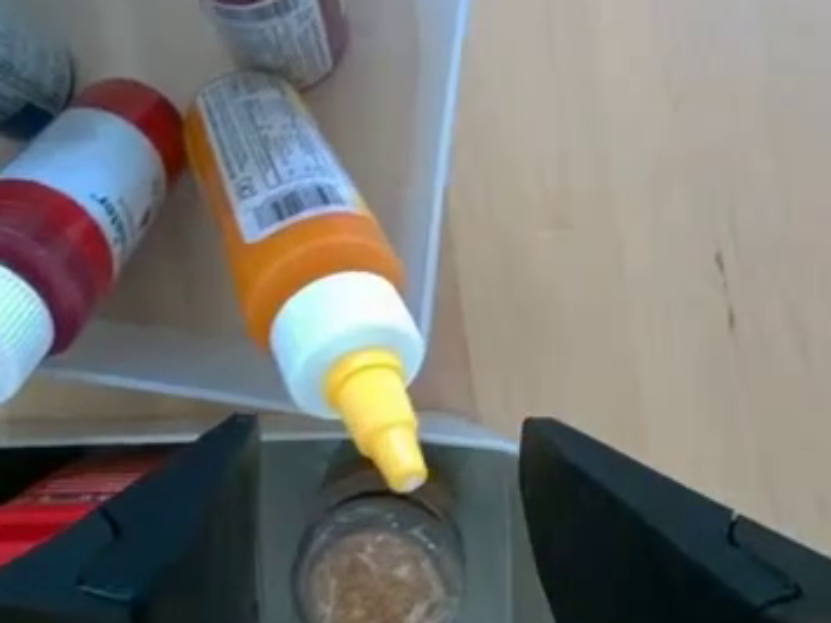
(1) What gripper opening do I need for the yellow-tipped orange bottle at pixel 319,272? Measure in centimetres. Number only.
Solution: 3
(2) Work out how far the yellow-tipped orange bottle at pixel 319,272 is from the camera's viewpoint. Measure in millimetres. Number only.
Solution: 143
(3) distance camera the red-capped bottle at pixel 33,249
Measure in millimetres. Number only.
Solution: 148
